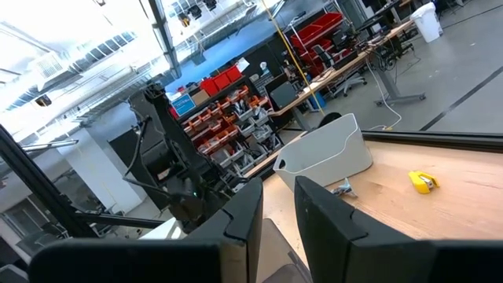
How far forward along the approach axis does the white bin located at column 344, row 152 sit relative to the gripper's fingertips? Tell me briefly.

Roughly 13.8 inches.

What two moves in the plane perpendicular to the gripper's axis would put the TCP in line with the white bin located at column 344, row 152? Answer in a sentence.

The gripper should go 6.5 inches to the right and 5.1 inches down.

